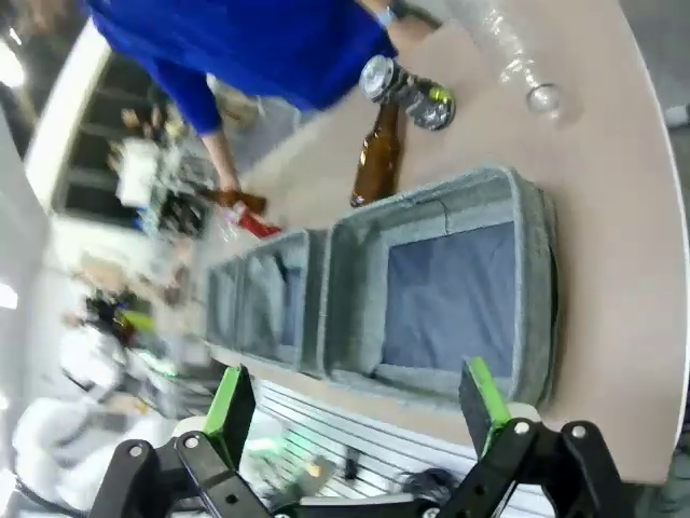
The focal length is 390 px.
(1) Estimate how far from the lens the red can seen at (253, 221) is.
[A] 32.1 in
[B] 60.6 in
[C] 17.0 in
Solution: A
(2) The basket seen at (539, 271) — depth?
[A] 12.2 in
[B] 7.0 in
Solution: A
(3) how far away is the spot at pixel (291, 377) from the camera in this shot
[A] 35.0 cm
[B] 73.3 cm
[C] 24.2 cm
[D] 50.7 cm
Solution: B
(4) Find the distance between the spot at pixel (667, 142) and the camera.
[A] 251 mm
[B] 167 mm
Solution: A
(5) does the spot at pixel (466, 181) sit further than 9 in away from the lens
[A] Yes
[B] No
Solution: A
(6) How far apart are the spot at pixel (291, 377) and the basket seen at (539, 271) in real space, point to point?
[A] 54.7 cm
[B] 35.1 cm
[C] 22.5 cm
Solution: A
